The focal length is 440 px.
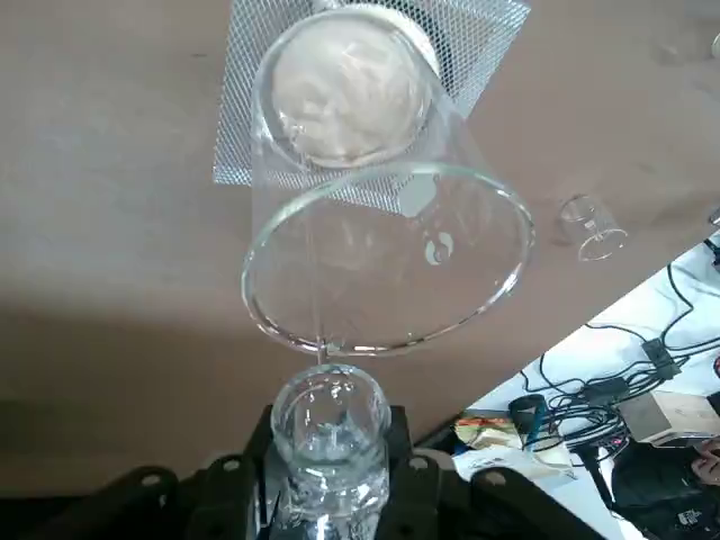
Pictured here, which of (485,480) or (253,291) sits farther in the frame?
(253,291)

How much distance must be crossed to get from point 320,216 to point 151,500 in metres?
0.136

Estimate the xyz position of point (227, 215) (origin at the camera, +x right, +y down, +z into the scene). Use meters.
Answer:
(-0.132, -0.056, 0.429)

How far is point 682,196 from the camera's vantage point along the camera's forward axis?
502 mm

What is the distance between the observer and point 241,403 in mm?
754

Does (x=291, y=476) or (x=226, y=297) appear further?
(x=226, y=297)

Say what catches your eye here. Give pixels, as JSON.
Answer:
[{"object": "beaker", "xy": [344, 96]}]

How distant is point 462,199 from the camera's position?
6.52 inches

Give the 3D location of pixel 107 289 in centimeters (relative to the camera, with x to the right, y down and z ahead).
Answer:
(-28.5, 2.0, 48.6)

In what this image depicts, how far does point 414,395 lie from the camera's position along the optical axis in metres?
0.835

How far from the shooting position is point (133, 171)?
37.6 cm

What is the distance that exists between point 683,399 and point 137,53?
4.066ft

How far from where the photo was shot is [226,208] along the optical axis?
1.387ft

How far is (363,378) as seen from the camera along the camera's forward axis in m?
0.143

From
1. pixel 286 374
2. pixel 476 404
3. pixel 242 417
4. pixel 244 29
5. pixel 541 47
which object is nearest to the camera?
pixel 244 29

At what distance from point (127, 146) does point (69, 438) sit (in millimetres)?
654

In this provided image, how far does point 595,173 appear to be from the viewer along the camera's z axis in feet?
1.495

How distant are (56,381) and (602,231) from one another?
0.732 m
